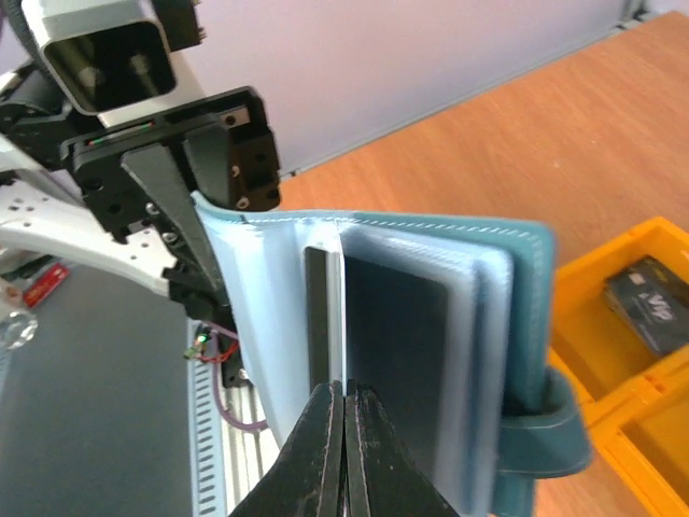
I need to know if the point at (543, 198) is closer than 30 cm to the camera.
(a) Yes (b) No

(b) No

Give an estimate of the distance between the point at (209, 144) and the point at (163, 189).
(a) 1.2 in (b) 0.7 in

(a) 1.2 in

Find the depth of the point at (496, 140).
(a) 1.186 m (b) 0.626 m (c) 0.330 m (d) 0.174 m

(b) 0.626 m

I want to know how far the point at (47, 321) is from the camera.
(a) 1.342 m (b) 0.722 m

(b) 0.722 m

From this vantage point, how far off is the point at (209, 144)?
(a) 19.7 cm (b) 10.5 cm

(a) 19.7 cm

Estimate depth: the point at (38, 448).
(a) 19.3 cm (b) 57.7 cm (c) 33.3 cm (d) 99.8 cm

(b) 57.7 cm

